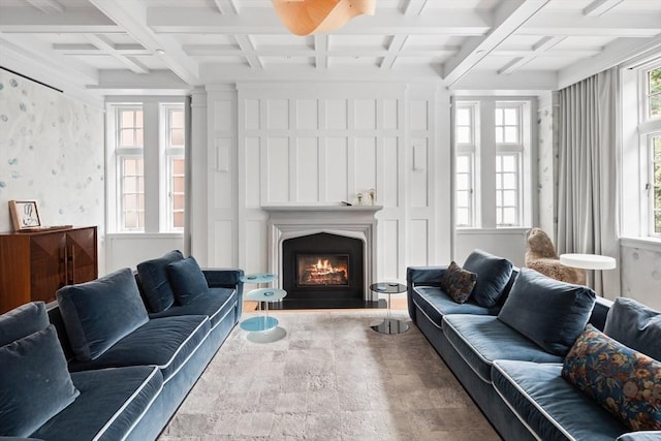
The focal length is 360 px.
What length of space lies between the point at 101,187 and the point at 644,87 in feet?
24.0

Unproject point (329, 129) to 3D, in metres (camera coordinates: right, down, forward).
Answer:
(-0.01, -1.25, 5.00)

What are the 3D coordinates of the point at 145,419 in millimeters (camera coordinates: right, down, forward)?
(-908, 976, 1786)

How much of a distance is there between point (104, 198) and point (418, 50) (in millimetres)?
4962

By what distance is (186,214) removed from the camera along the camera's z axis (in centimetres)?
528

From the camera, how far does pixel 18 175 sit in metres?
4.02

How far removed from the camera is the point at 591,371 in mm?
1629

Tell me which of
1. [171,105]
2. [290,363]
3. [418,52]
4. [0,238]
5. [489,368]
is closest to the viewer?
[489,368]

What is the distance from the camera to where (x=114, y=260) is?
5.61 meters

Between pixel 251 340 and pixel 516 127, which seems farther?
pixel 516 127

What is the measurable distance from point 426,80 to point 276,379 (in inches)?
167

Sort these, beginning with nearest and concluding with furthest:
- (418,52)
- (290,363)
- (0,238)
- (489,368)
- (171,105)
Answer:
(489,368), (290,363), (0,238), (418,52), (171,105)

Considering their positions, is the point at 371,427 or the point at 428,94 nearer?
the point at 371,427

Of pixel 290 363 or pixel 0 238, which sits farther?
pixel 0 238

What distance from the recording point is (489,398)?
2.06 meters

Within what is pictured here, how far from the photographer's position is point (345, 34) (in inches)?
145

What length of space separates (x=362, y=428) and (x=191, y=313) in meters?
1.60

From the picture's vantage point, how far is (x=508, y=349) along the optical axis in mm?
2184

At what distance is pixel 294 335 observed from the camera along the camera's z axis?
356 centimetres

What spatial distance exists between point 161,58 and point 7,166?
2.00 m

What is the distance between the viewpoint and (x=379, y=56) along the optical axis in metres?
4.45

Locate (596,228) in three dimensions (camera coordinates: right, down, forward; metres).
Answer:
(3.31, 0.10, 4.54)

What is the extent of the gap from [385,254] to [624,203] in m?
2.89
